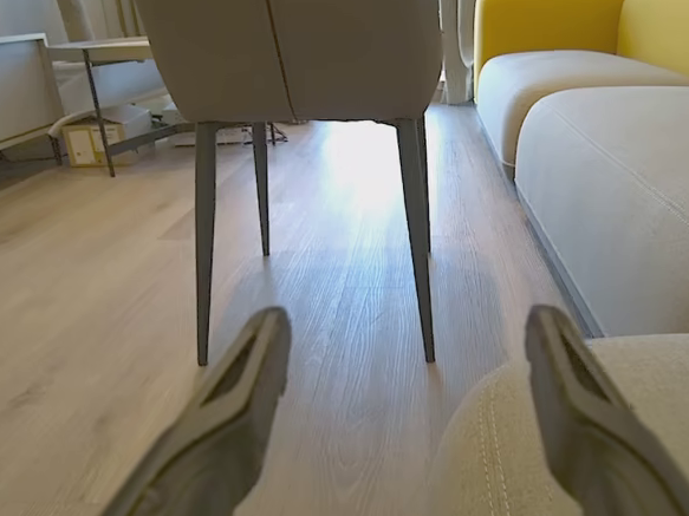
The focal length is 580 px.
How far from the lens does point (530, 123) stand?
4.487ft

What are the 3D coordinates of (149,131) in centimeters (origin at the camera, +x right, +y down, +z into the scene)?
(-84.5, -55.3, 260.2)

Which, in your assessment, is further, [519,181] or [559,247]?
[519,181]

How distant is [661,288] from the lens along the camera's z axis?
597mm

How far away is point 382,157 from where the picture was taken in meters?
2.267

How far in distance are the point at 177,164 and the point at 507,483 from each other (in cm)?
230.5

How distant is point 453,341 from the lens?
1005 millimetres

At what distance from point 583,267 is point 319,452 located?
0.478m

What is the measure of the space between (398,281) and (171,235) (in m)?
0.709

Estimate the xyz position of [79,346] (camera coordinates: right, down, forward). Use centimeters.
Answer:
(-47.7, 16.0, 111.2)

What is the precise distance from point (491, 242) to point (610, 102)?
43.1 centimetres

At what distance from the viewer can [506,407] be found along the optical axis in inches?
12.97

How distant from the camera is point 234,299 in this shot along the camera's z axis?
1230 mm

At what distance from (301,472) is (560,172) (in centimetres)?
68.8

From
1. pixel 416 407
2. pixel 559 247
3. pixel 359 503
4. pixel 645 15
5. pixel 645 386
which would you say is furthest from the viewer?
pixel 645 15

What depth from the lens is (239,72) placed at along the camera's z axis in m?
0.790

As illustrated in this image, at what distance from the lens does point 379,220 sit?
160.9cm

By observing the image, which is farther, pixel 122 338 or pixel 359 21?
pixel 122 338

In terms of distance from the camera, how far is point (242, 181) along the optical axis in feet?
6.901

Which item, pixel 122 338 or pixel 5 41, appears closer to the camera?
pixel 122 338

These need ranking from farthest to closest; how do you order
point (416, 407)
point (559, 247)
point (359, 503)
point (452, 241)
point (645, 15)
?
point (645, 15) → point (452, 241) → point (559, 247) → point (416, 407) → point (359, 503)

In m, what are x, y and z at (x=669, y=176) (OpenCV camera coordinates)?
(0.406, -0.101, 0.686)

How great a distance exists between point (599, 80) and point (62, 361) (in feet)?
4.575
